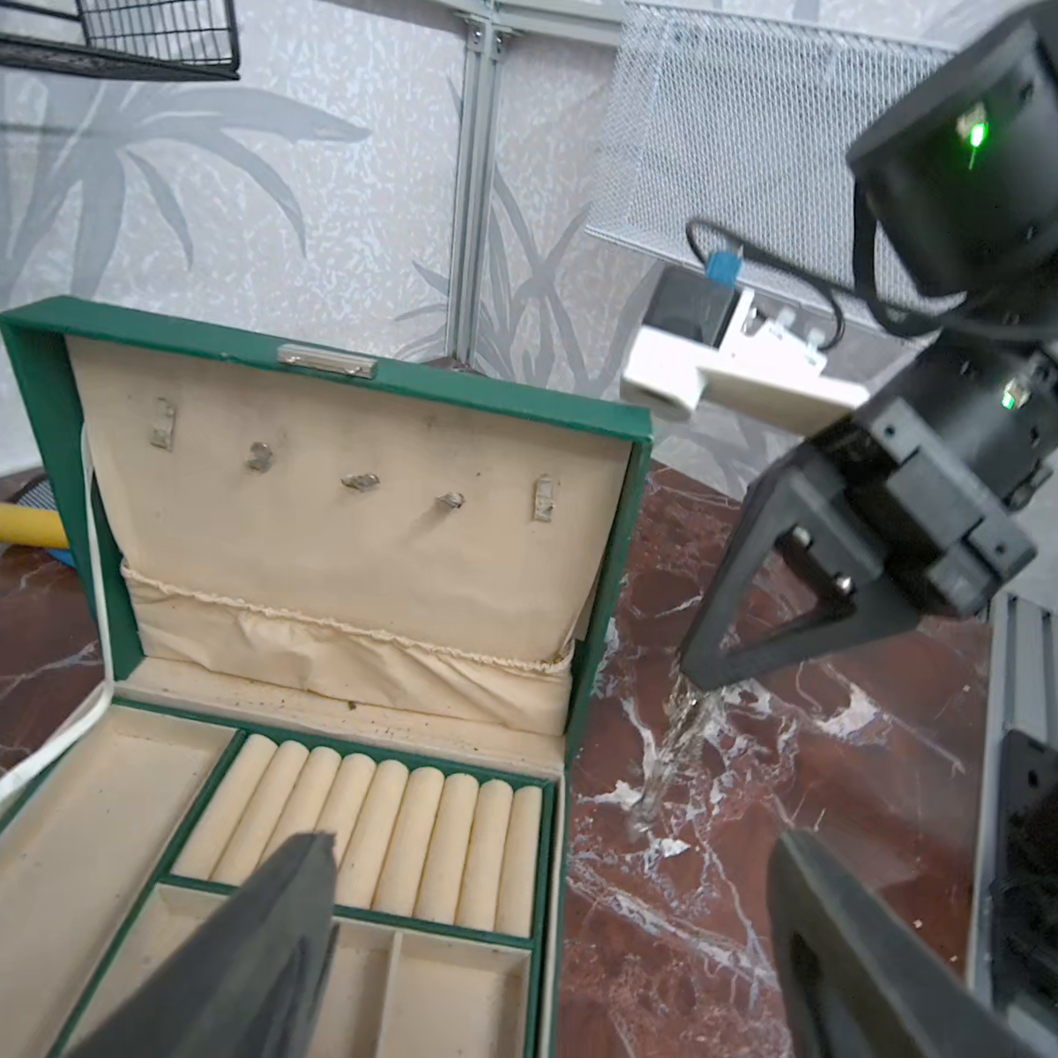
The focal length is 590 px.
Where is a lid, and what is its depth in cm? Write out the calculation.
Position in the image: (364, 526)
Edge pixels: (51, 480), (617, 588)
Span in pixels = √((617 − 51)² + (588 − 480)²) = 576 px
Real span ≈ 25.6 cm
Distance from the camera = focal length × real span ÷ span in pixels = 590 × 25.6 ÷ 576 = 26.2 cm
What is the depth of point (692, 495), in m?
0.653
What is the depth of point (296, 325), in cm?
68.3
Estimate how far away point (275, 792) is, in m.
0.260
